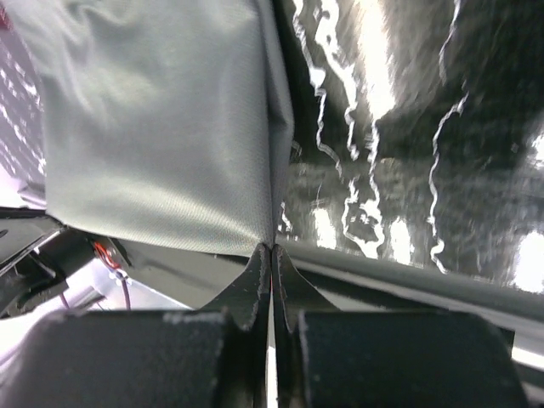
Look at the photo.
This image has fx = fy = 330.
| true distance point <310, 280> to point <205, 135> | 13.2 cm. |
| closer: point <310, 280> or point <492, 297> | Point <492, 297>. |
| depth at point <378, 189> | 16.0 cm. |
